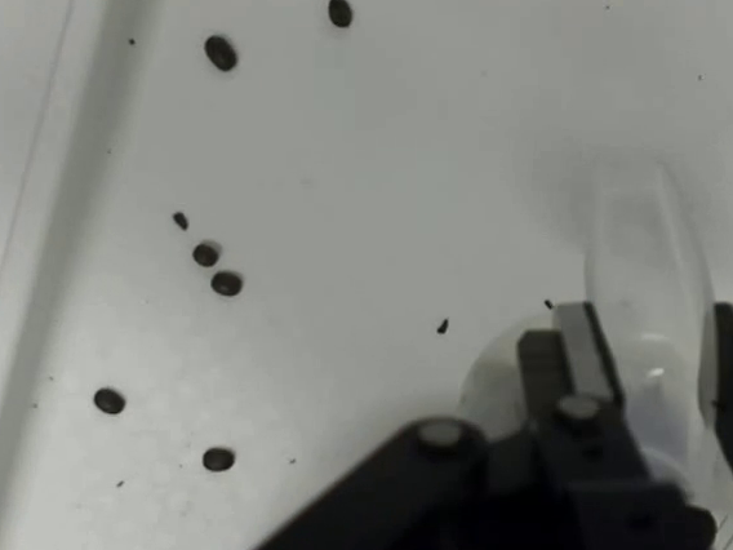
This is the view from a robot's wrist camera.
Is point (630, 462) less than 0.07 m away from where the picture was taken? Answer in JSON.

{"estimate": false}

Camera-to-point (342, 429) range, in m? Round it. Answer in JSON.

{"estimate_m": 0.37}

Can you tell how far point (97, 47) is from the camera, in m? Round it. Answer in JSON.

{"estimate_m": 0.33}

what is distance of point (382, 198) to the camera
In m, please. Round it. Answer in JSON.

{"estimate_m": 0.35}

